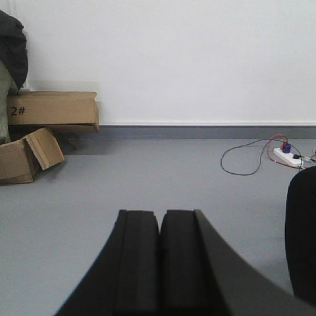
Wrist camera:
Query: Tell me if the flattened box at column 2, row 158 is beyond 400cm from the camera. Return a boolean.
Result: false
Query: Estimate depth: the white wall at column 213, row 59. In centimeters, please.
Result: 201.4cm
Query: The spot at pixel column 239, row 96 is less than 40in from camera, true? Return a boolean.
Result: false
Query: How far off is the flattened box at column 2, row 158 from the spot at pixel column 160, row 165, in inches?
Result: 33.8in
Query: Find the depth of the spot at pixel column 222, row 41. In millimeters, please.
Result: 1959mm
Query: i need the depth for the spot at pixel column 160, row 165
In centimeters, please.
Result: 197.4cm
